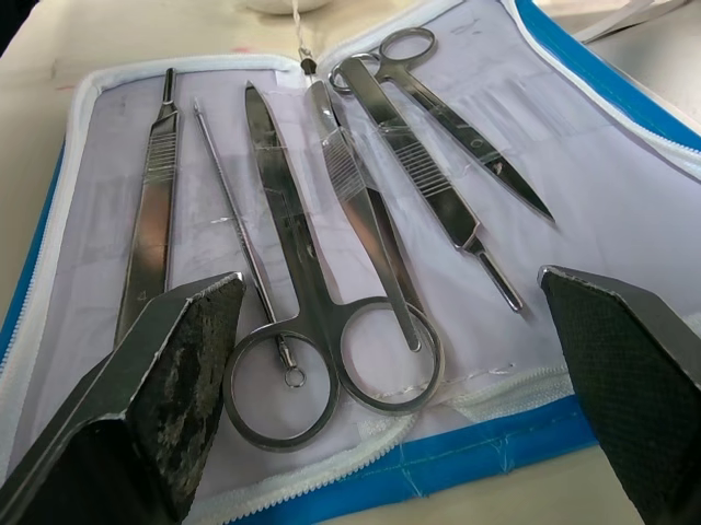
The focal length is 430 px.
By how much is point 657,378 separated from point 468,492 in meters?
0.037

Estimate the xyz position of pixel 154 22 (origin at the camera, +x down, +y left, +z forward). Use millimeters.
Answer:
(-120, 102, 218)

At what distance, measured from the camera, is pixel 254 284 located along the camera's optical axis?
0.104 m

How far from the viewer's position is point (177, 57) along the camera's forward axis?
18.6 centimetres

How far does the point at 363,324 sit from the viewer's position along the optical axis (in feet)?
0.310

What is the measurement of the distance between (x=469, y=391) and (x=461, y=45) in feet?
0.440

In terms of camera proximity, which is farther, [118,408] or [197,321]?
[197,321]

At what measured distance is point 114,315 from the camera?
98 millimetres

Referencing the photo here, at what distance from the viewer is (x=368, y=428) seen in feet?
0.263

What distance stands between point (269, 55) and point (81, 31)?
0.417ft

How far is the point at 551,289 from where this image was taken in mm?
91

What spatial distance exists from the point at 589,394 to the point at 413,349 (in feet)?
0.111

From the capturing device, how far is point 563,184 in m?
0.111

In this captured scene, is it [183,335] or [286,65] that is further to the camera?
[286,65]

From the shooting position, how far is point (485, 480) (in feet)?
0.253

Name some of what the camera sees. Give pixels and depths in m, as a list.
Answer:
- instruments (358, 201): 0.117 m

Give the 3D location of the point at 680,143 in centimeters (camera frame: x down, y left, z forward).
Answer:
(-3.0, -8.9, 11.5)
